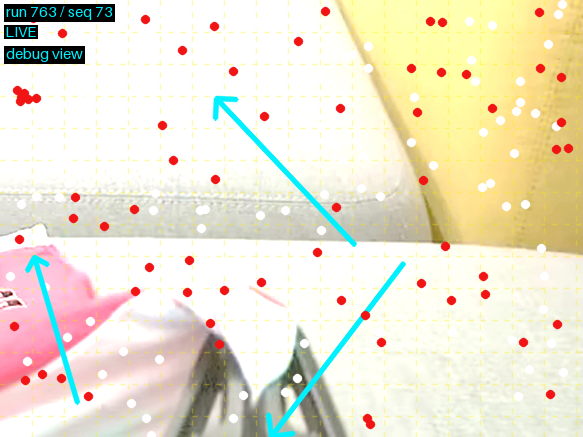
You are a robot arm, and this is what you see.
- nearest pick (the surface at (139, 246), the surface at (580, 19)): The surface at (139, 246)
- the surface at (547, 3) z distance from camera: 22.1 inches
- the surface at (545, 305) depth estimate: 16.6 inches
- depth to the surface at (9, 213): 23.2 inches
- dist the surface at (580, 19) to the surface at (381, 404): 14.1 inches
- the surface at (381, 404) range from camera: 12.6 inches
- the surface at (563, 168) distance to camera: 23.2 inches
